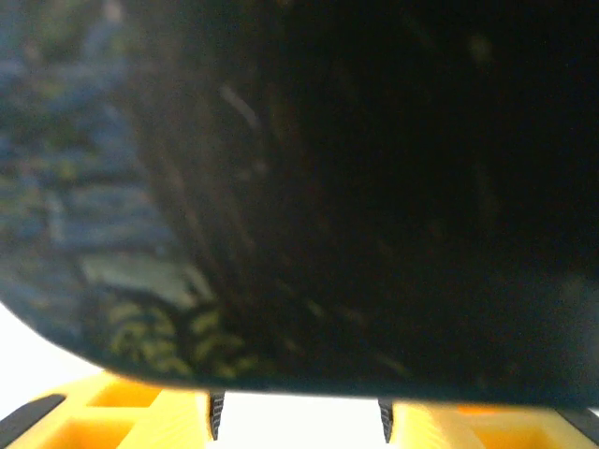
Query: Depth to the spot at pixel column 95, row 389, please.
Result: ~6.6 centimeters
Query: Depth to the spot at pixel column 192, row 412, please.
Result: ~6.8 centimeters
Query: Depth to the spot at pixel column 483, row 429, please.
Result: ~5.8 centimeters
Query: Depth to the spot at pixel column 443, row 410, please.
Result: ~6.0 centimeters
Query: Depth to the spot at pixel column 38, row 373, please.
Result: ~17.9 centimeters
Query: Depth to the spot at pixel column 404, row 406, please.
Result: ~7.2 centimeters
